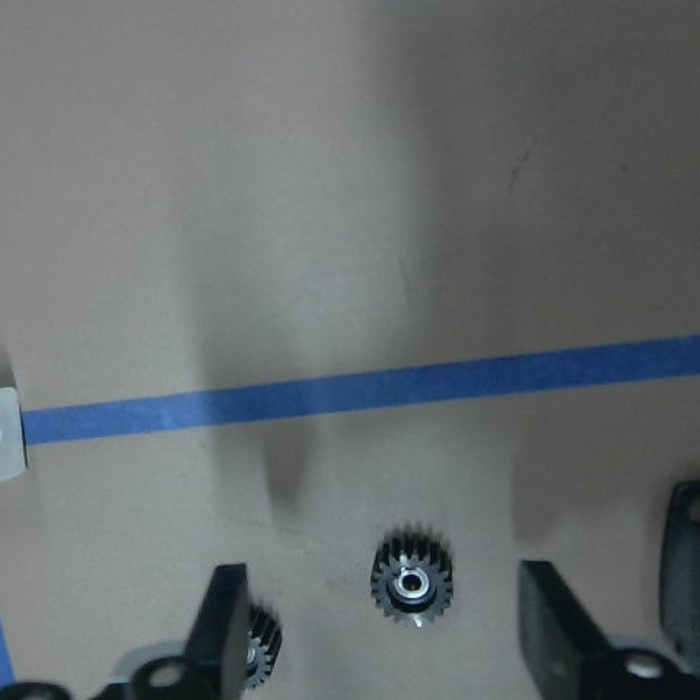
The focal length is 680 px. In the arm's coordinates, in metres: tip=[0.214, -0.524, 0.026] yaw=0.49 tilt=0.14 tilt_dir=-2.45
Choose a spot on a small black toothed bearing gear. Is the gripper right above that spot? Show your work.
Small black toothed bearing gear: at (410, 575)
Spot straight below the gripper: (387, 553)
Offset right in the image ≈ 0.007 m
Offset up in the image ≈ -0.006 m
Image right, in the arm's axes = (cos(yaw), sin(yaw)) = (cos(0.49), sin(0.49)) = (0.882, 0.471)
Image up, in the arm's axes = (-sin(yaw), cos(yaw)) = (-0.471, 0.882)
Move = offset right * image right + offset up * image up = 0.007 * (0.882, 0.471) + (-0.006) * (-0.471, 0.882) = (0.009, -0.002) m
Goal = tip + move = (0.214, -0.524) + (0.009, -0.002) = (0.223, -0.526) m
Length of the move = sqrt(0.009^2 + (-0.002)^2) = 0.009 m
Lined up (within 0.02 m)? 0.009 < 0.02, so yes
